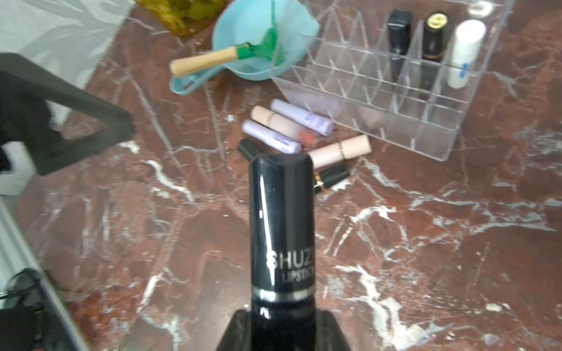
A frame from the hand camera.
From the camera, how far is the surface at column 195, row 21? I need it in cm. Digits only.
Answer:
44
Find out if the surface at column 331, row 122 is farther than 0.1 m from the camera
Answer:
Yes.
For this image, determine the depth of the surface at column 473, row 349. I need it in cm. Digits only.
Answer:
23
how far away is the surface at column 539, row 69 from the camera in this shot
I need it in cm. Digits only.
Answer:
25
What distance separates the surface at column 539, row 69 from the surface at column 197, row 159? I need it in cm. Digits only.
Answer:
38
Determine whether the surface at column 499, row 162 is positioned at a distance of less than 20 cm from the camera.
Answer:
No.
